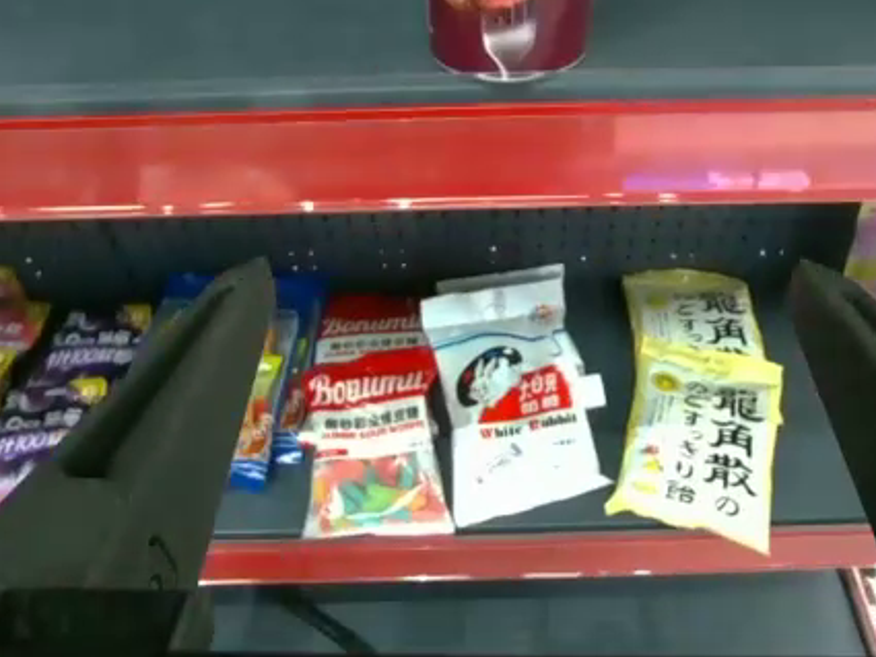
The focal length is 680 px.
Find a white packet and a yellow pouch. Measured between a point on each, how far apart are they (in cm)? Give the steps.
White packet: pixel (508, 369), depth ≈ 62.9 cm
Yellow pouch: pixel (705, 415), depth ≈ 61.8 cm
Gap across the image ≈ 18.4 cm
Depth gap = 62.9 − 61.8 = 1.1 cm
Total distance = √(gap across the image² + depth gap²) = √(18.4² + 1.1²) = 18.4 cm
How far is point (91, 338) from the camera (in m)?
0.702
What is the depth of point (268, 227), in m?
0.697
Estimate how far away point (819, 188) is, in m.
0.270
